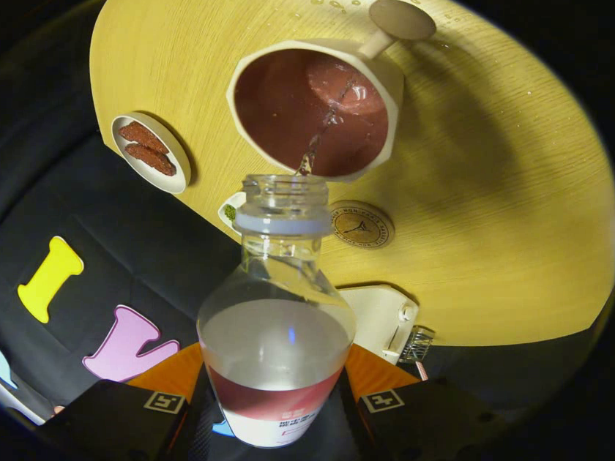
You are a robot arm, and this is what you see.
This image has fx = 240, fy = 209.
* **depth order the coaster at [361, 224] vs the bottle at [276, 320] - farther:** The coaster.
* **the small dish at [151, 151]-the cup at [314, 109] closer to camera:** The cup.
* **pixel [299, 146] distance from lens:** 12.6 cm.
